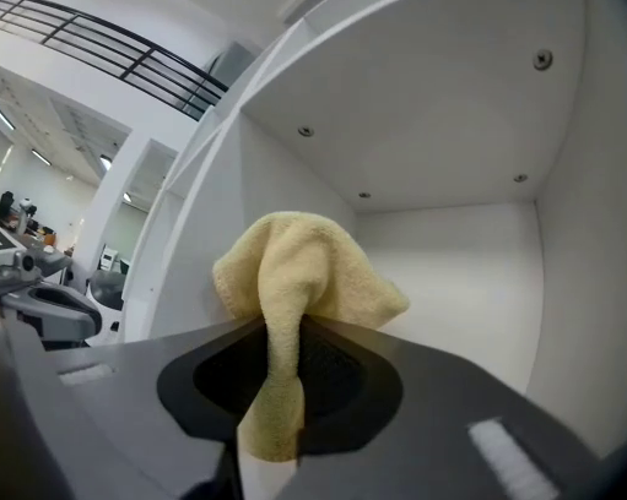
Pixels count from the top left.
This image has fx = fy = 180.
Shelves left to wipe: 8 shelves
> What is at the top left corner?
A black railing
> In three-dimensional space, how far apart are pixel (443, 217) and the cloth at (293, 273), in inches? Reply in plain English.
Going straight from pixel (443, 217) to the cloth at (293, 273) covers 8.9 inches.
> Which is the far one, pixel (443, 217) or the cloth at (293, 273)? Reply in plain English.
Given pixel (443, 217) and the cloth at (293, 273), the farther one from the lens is pixel (443, 217).
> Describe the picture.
A gripper holds a soft yellow cloth in front of an empty white shelf compartment, with a bright room and a black railing in the background.
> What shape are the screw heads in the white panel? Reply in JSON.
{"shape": "round"}
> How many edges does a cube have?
A cube has 12 edges.
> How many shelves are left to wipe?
8 shelves
